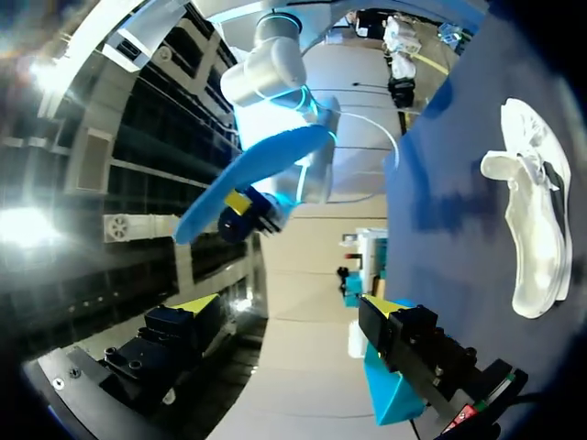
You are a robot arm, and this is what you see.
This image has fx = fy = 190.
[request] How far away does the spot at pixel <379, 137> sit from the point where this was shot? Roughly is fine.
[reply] The camera is 195 centimeters from the spot at pixel <379, 137>.
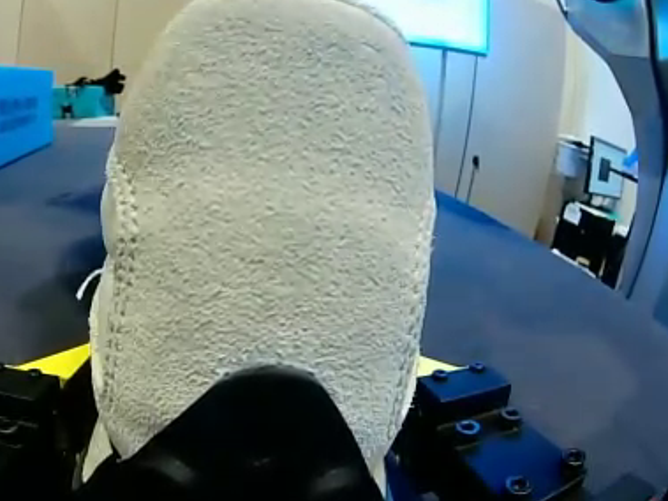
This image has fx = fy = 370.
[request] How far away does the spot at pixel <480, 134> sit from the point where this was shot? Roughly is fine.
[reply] The camera is 233 centimeters from the spot at pixel <480, 134>.
